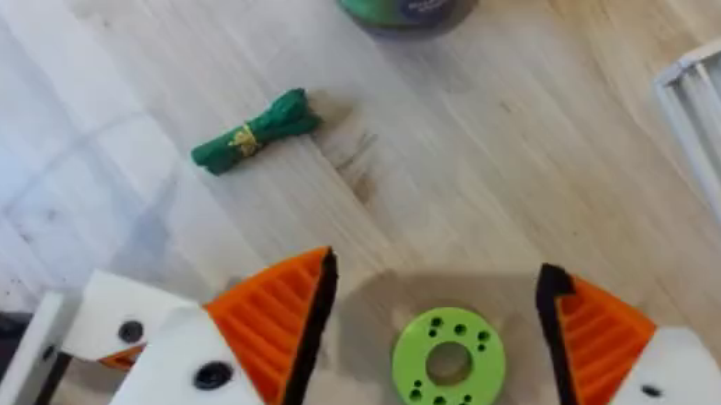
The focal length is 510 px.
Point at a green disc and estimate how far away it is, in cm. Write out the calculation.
Location: (449, 404)
Endpoints: (392, 365), (505, 365)
Apparent size = 505 − 392 = 113 px
True size ≈ 8.7 cm
Depth = focal length × true size / apparent size = 510 × 8.7 / 113 = 39.3 cm
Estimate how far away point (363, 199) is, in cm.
42.1
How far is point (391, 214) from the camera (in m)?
0.421
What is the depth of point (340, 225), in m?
0.418
